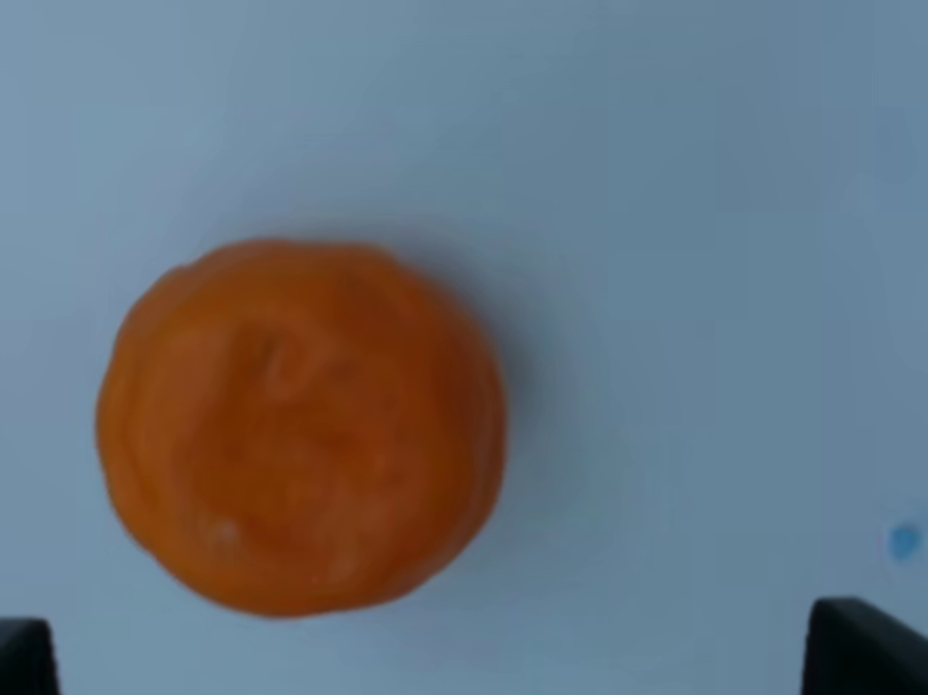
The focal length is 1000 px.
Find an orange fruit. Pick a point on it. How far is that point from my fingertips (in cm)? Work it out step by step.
Where the fingertips would meet: at (432, 663), depth ≈ 12.0 cm
Orange fruit: at (301, 416), depth ≈ 16.5 cm
Forward = object depth - fingertip depth = 16.5 - 12.0 = 4.5 cm
Right of the fingertips ≈ -2.0 cm
Down from the fingertips ≈ -2.9 cm
Straight-line distance = sqrt(forward^2 + right^2 + down^2) = sqrt(4.5^2 + (-2.0)^2 + (-2.9)^2) = 5.7 cm
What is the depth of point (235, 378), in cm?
16.3
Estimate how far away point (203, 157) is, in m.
0.205
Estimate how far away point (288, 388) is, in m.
0.164
